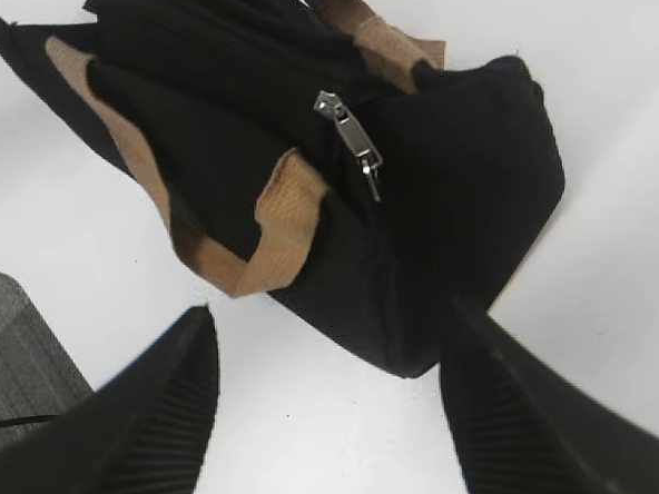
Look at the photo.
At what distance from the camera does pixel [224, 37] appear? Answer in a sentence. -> It's roughly 22.9 centimeters from the lens.
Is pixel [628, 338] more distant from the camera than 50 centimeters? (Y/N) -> N
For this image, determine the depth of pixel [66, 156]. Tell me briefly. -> Approximately 46.2 centimeters.
